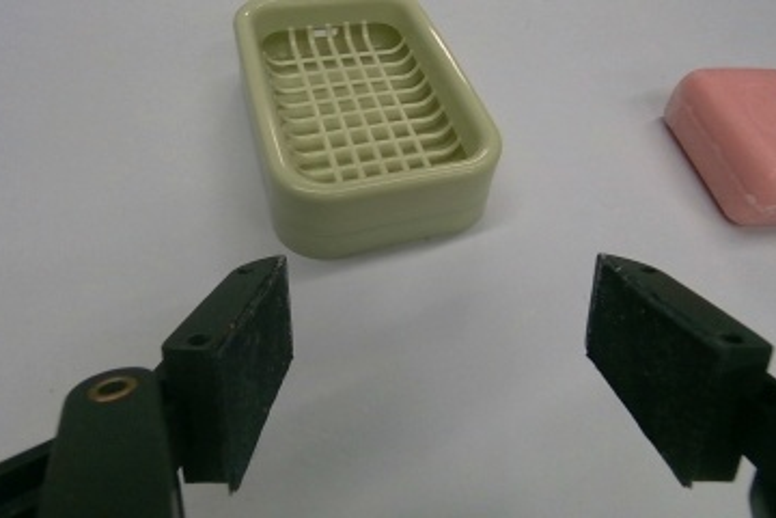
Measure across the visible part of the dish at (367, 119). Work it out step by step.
Real span ≈ 8.5 cm
Opposite edges: (258, 136), (476, 93)
Apparent span = sqrt((476 - 258)^2 + (136 - 93)^2) = 222 px
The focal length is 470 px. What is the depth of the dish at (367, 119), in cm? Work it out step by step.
Depth = focal length * real span / apparent span = 470 * 8.5 / 222 = 18.0 cm
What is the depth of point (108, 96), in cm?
20.8
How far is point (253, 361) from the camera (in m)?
0.080
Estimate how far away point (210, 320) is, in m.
0.075
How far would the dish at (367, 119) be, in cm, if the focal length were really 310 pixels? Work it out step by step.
Depth = focal length * real span / apparent span = 310 * 8.5 / 222 = 11.9 cm
